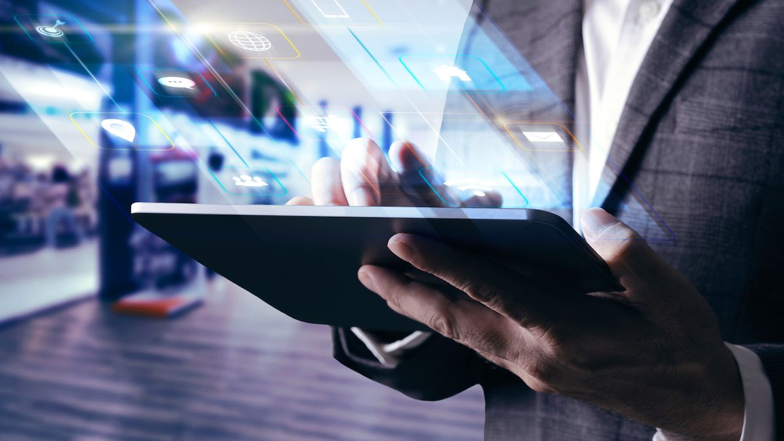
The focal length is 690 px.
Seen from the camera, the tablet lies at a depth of 30 centimeters.
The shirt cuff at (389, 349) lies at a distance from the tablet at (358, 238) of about 20 centimeters.
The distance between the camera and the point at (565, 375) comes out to 35 centimeters.
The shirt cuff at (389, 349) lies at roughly 47 centimeters from the camera.
